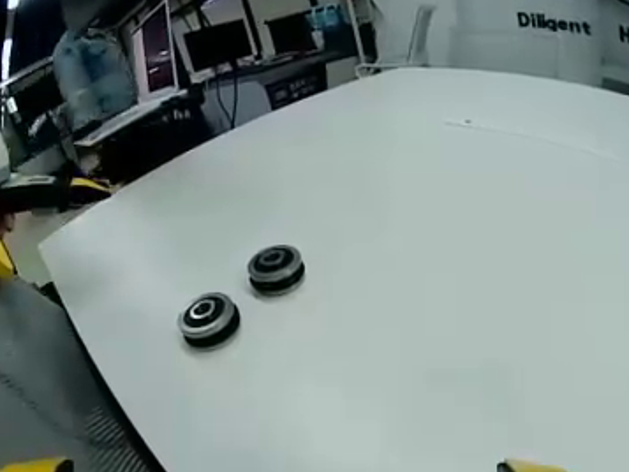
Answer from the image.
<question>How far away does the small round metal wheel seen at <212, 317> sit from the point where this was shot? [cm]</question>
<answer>25.0 cm</answer>
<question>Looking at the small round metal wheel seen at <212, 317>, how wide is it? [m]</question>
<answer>0.041 m</answer>
